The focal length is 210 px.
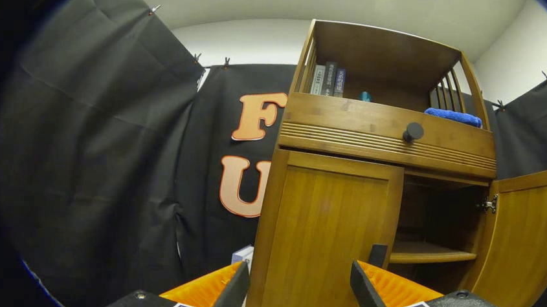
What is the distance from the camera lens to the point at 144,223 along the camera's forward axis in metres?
0.703

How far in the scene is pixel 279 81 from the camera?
3.266 feet

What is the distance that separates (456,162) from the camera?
29.2 cm

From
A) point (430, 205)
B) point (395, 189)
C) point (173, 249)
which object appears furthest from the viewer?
point (173, 249)

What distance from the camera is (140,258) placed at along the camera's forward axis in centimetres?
64.9

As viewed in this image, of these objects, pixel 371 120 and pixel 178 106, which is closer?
pixel 371 120

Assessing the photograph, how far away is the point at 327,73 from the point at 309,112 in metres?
0.338

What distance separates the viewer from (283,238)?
13.73 inches

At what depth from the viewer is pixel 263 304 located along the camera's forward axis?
1.054ft

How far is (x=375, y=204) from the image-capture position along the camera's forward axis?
32.1 centimetres

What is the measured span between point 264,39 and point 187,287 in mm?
1740

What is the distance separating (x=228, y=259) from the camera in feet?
2.916

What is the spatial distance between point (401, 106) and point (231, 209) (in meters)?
0.899

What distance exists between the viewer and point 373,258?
0.285m

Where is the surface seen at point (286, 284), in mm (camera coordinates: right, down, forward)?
(15, 286, 325)

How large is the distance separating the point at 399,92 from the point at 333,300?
33.57 inches

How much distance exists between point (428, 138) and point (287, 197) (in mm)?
305

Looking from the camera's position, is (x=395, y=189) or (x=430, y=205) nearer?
(x=395, y=189)

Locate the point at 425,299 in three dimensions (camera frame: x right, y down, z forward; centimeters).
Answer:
(7.9, 9.1, 6.1)

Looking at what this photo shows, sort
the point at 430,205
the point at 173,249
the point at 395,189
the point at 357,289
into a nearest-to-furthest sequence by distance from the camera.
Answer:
the point at 357,289 → the point at 395,189 → the point at 430,205 → the point at 173,249

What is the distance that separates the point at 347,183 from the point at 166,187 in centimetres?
78.3

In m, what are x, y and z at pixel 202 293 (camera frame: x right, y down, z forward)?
(-0.045, 0.090, 0.089)
